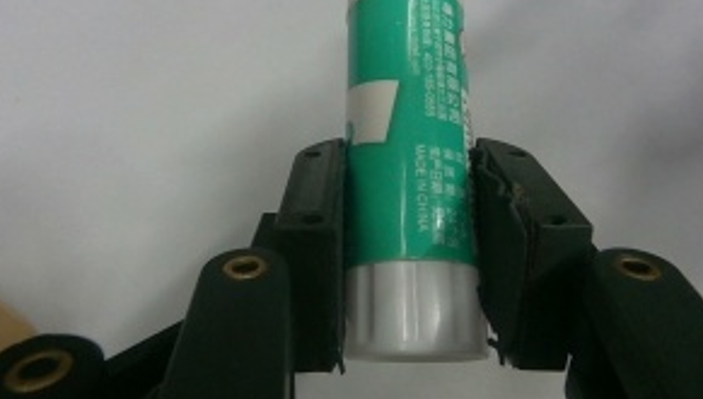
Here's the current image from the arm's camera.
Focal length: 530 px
nearer the camera, the point at (x=667, y=327) or the point at (x=365, y=18)	point at (x=667, y=327)
the point at (x=568, y=129) depth estimate (centimeters)	20.5
depth of the point at (x=494, y=298) (centimeters)	8.0
